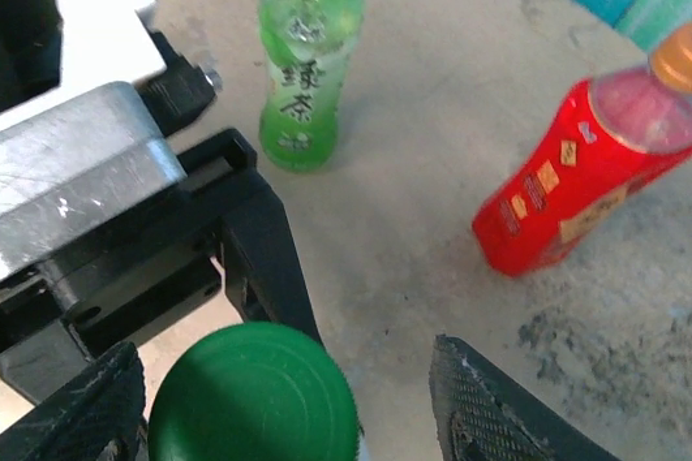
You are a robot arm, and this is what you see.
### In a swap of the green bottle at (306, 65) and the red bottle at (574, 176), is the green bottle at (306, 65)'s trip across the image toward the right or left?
right

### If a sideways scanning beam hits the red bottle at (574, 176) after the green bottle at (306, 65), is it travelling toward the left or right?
right

